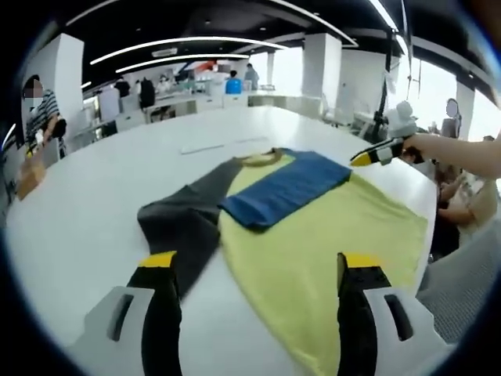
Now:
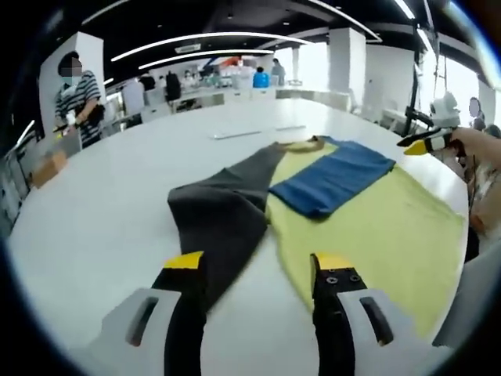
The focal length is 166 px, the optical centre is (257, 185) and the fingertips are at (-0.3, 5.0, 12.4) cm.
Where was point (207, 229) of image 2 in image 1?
[170, 242]
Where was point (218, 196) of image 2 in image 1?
[178, 213]
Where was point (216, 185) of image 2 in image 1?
[177, 202]
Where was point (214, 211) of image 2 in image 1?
[174, 226]
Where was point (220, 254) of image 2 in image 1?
[180, 263]
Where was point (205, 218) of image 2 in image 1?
[168, 232]
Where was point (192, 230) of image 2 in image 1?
[160, 243]
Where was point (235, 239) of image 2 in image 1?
[192, 251]
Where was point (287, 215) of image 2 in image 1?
[234, 228]
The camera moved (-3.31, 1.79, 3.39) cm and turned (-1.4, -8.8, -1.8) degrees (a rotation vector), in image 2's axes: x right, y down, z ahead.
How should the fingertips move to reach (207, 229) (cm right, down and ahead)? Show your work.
Match in image 1: (170, 242)
Lens distortion: too large to triangulate
Depth ≈ 16.8 cm
Right of the camera ≈ -5.3 cm
Down from the camera ≈ 4.8 cm
From the fingertips = (right, down, depth) - fingertips = (-5.3, 4.8, 16.8) - (-0.3, 5.0, 12.4) = (-5.0, -0.2, 4.4) cm
Between the fingers? no
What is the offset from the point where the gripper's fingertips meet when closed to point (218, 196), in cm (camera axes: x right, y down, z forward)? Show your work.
Match in image 1: (178, 213)
Lens distortion: too large to triangulate
Depth ≈ 18.2 cm
Right of the camera = (x - centre x) × depth / focal length = (218 - 257) × 18.2 / 166 = -4.3 cm
Down from the camera = (y - centre y) × depth / focal length = (196 - 185) × 18.2 / 166 = 1.2 cm
From the fingertips = (right, down, depth) - fingertips = (-4.3, 1.2, 18.2) - (-0.3, 5.0, 12.4) = (-4.0, -3.8, 5.8) cm
Between the fingers? no
